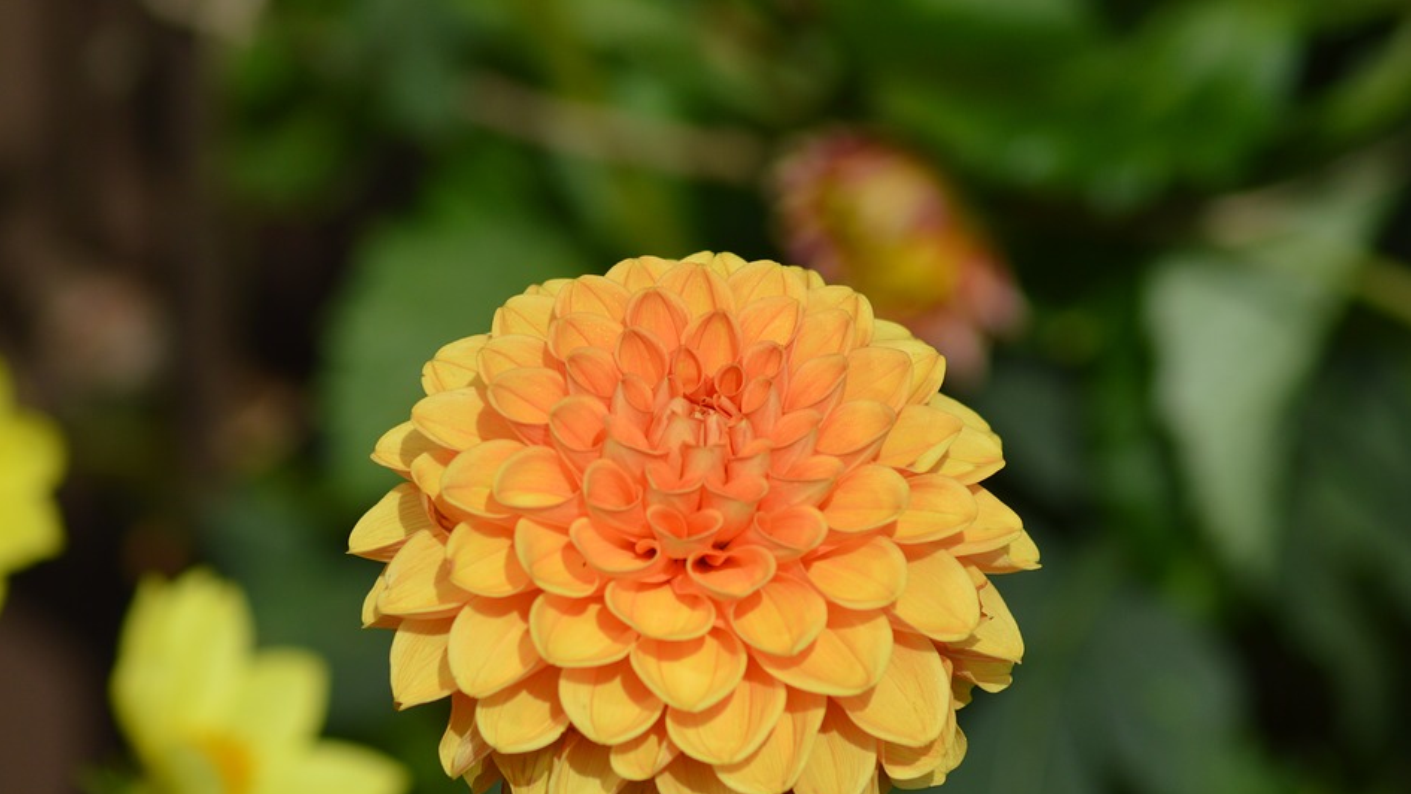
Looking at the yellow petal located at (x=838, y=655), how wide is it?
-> 0.015 m
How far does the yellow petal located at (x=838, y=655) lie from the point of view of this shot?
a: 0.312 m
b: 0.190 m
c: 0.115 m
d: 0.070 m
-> a
